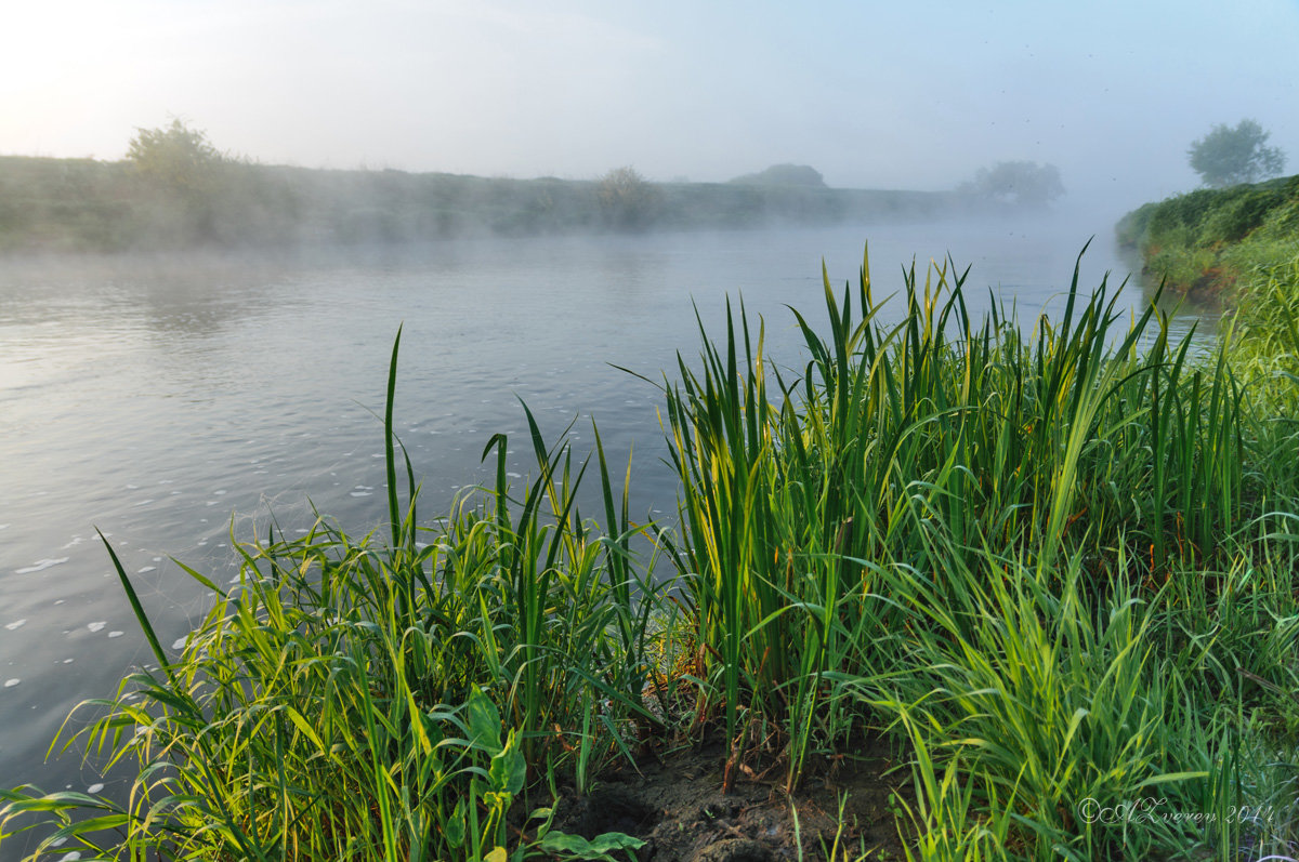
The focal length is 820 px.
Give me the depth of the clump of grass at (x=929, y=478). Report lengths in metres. ~1.875 metres
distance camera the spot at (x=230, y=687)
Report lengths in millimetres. ~1588 millimetres
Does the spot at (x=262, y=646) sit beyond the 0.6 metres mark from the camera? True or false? true
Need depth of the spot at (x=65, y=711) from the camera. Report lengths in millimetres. ~2560 millimetres
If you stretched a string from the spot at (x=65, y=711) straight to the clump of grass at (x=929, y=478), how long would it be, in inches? ~105.3 inches
